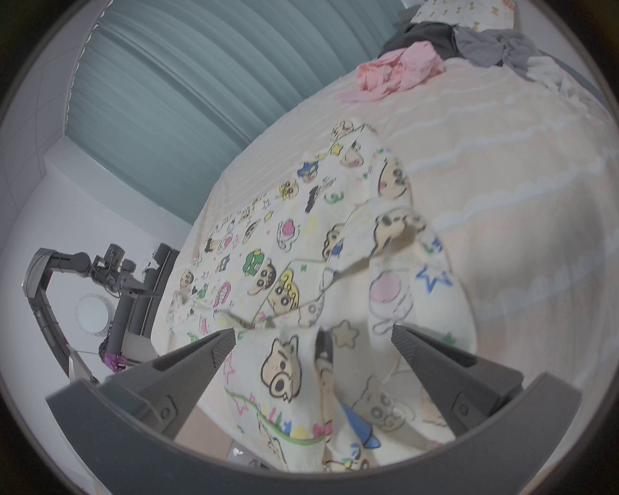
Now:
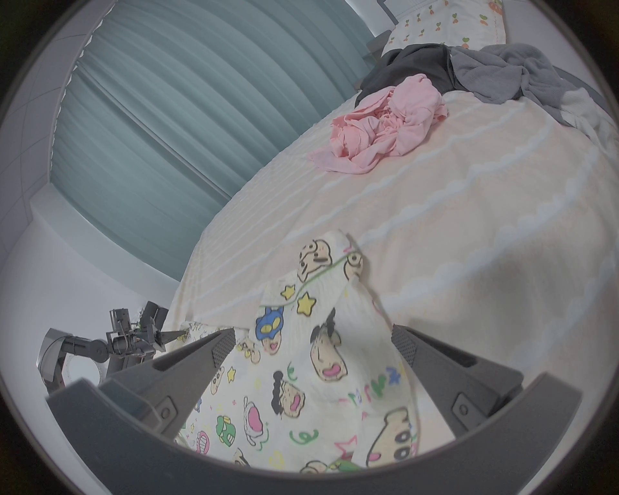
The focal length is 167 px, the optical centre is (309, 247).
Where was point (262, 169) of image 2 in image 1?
[287, 114]
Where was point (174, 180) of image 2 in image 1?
[198, 123]
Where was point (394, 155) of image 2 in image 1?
[399, 90]
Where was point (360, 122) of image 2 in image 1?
[379, 68]
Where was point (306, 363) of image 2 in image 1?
[334, 168]
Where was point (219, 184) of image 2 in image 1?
[242, 129]
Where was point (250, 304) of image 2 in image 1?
[285, 176]
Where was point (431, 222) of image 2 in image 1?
[413, 112]
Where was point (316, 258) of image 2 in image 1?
[343, 128]
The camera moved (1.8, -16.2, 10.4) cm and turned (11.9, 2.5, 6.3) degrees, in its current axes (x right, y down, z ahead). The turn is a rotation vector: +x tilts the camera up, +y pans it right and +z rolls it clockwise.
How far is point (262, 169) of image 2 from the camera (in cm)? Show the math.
In image 1: (287, 114)
Lens distortion: too large to triangulate
Depth by eye ≈ 94.6 cm
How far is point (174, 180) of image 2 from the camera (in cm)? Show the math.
In image 1: (198, 123)
Lens distortion: too large to triangulate
Depth by eye ≈ 112.2 cm
